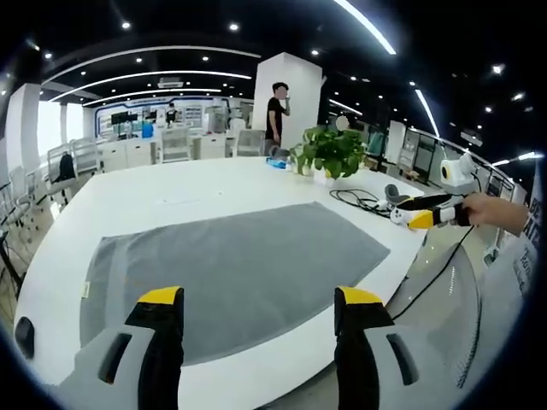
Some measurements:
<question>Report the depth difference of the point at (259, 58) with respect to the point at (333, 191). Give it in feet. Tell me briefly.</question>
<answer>Around 8.3 feet deeper.</answer>
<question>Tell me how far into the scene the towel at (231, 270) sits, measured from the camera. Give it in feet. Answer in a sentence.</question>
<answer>The towel at (231, 270) sits about 1.0 feet away.</answer>
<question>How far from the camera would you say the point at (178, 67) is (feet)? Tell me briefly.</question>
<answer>11.5 feet from the camera.</answer>
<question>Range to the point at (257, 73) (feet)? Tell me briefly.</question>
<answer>Estimated at 11.7 feet.</answer>
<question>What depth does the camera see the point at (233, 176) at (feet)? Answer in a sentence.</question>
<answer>It's about 2.8 feet away.</answer>
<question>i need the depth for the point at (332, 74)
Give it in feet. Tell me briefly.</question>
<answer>11.3 feet.</answer>
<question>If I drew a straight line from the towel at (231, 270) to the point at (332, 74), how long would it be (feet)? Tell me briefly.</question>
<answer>roughly 16.4 feet</answer>
